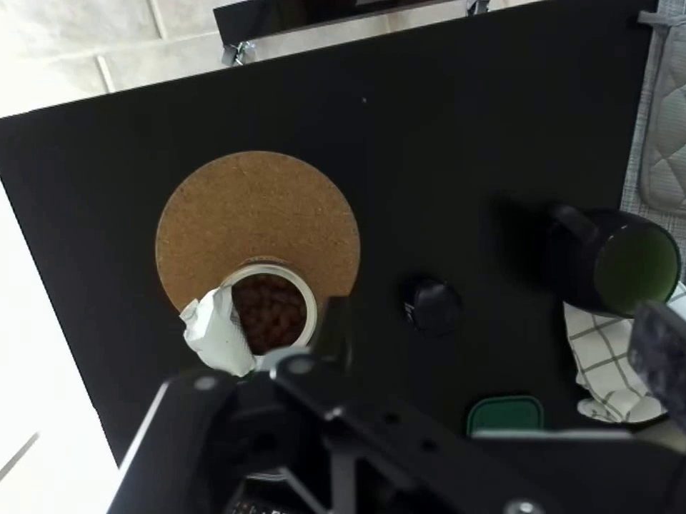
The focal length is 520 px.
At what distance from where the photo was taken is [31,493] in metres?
1.28

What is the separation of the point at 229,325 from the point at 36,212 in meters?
0.20

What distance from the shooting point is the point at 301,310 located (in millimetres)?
441

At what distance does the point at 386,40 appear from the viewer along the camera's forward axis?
0.48m

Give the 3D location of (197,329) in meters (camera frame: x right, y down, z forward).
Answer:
(-0.112, 0.056, 0.417)

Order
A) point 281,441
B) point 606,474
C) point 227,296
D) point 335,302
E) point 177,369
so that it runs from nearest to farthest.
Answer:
1. point 606,474
2. point 281,441
3. point 335,302
4. point 227,296
5. point 177,369

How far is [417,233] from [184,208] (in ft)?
0.71

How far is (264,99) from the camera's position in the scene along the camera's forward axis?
0.48m

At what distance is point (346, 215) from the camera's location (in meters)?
0.50

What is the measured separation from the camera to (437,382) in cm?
54.2

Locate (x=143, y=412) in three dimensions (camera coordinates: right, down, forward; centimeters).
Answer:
(-18.3, 14.4, 50.2)

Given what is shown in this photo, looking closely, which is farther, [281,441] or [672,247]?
[672,247]

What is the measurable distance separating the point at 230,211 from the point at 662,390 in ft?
1.31

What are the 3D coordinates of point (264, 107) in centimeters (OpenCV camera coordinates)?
(-7.0, -13.4, 47.9)

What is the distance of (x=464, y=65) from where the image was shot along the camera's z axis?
0.50m

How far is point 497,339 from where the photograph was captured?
0.55 meters

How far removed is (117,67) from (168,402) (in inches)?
47.71

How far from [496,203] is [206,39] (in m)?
0.89

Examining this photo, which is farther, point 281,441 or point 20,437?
point 20,437

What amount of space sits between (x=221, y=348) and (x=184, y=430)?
1.098ft

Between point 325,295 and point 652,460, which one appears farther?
point 325,295

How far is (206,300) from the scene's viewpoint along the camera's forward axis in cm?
41.9

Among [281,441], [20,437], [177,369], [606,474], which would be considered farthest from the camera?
[20,437]
